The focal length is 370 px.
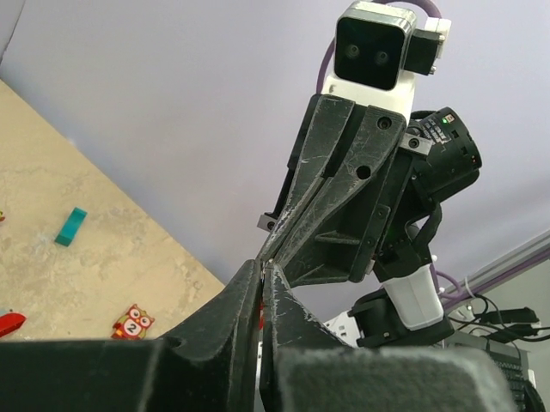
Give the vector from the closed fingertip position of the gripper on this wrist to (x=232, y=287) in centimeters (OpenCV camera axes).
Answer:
(-0.8, -0.1, -3.6)

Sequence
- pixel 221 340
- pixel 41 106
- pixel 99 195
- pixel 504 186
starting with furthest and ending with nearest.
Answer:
pixel 41 106
pixel 99 195
pixel 504 186
pixel 221 340

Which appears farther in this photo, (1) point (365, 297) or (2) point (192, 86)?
(2) point (192, 86)

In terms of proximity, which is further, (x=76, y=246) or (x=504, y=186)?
(x=76, y=246)

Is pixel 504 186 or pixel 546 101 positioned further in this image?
pixel 504 186

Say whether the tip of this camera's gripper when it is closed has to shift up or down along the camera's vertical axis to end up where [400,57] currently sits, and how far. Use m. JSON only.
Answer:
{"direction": "up", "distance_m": 0.111}

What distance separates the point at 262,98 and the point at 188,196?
29.2 cm

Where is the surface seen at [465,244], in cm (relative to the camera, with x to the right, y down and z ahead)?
(37.1, 7.4, 70.7)

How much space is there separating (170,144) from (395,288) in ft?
1.906

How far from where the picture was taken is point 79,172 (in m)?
0.805

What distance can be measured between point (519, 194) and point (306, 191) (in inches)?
24.53

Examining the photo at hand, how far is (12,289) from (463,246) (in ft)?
2.592

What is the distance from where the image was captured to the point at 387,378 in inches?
1.24

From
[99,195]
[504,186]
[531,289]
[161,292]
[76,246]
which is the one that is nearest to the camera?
[504,186]

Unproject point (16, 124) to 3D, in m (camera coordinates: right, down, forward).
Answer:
(-0.539, -0.171, 0.775)

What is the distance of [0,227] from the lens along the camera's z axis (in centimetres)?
62.2

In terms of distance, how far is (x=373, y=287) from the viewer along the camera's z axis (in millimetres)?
828

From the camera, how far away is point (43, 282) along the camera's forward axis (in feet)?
2.015

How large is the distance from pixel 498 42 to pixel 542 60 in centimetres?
7.3

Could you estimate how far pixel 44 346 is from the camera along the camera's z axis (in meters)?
0.034

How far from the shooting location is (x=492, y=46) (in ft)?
1.884

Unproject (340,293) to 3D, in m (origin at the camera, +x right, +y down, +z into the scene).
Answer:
(0.156, 0.208, 0.866)

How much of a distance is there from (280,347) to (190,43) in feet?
2.477

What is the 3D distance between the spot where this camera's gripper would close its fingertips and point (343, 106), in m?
0.114

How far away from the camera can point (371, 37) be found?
0.212m

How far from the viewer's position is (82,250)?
69.8cm

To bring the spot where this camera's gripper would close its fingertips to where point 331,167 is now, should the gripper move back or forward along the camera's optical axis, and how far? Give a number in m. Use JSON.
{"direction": "forward", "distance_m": 0.054}
